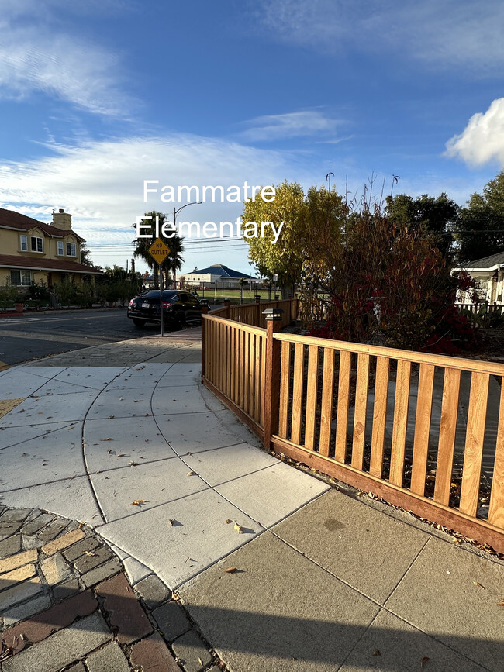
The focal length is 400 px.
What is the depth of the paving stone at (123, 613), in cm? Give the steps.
Opposite edges: (108, 579), (138, 639)
Real size ≈ 32.6 cm
Apparent size = sqrt((138 - 108)^2 + (639 - 579)^2) = 67 px
Depth = focal length * real size / apparent size = 400 * 32.6 / 67 = 194.6 cm
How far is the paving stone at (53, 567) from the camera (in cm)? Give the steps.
Opposite edges: (48, 557), (61, 581)
Real size ≈ 14.9 cm
Apparent size = sqrt((61 - 48)^2 + (581 - 557)^2) = 27 px
Depth = focal length * real size / apparent size = 400 * 14.9 / 27 = 220.7 cm
